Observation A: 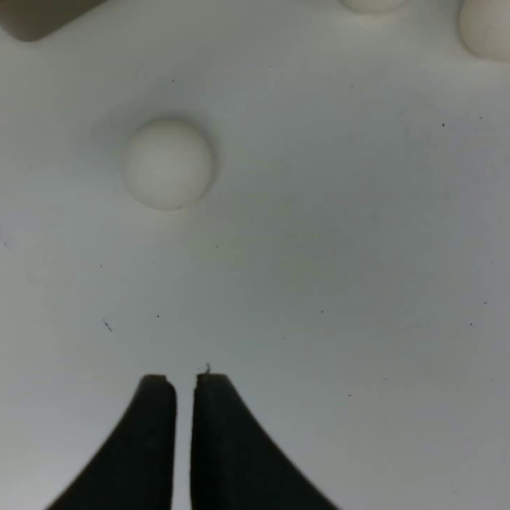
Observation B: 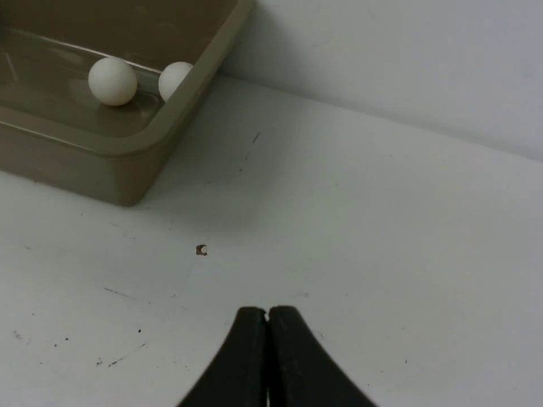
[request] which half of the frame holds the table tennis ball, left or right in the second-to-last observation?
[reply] left
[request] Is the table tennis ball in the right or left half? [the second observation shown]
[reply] left
